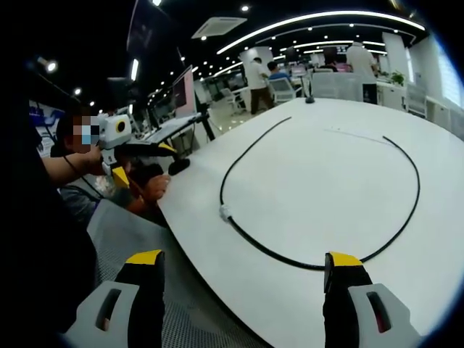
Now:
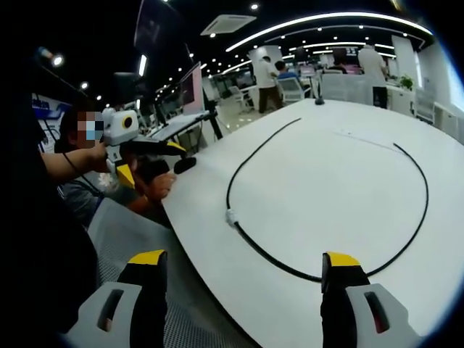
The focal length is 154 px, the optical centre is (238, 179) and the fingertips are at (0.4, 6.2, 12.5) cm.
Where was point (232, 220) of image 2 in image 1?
[225, 215]
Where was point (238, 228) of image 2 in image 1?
[232, 222]
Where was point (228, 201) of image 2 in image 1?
[222, 197]
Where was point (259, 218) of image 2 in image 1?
[252, 212]
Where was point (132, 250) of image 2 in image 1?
[130, 250]
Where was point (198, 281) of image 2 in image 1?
[197, 280]
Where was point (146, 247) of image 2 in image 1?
[143, 247]
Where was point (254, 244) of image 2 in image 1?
[248, 237]
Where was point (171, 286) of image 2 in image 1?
[169, 286]
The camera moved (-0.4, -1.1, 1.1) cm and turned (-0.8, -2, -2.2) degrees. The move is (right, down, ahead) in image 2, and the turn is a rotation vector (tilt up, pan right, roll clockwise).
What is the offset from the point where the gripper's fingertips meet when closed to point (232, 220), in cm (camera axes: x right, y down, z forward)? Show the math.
Match in image 1: (225, 215)
Lens distortion: small
Corrected for the turn = (225, 215) rotated by (0.8, 2, 2.2) degrees = (229, 212)
Shift in y = 212 − 220 = -8 px, too small to triangulate
Estimated depth ≈ 28.4 cm
Right of the camera ≈ -1.3 cm
Down from the camera ≈ 7.8 cm
Offset = (right, down, depth) − fingertips = (-1.3, 7.8, 28.4) − (0.4, 6.2, 12.5) = (-1.7, 1.6, 15.9) cm
Between the fingers? no
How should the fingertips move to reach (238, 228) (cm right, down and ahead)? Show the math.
Match in image 1: (232, 222)
Lens distortion: small
Corrected for the turn = (232, 222) rotated by (0.8, 2, 2.2) degrees = (236, 219)
Shift in y = 219 − 228 = -9 px, too small to triangulate
Estimated depth ≈ 27.2 cm
Right of the camera ≈ 0.0 cm
Down from the camera ≈ 8.9 cm
Offset = (right, down, depth) − fingertips = (0.0, 8.9, 27.2) − (0.4, 6.2, 12.5) = (-0.4, 2.7, 14.7) cm
Between the fingers? no
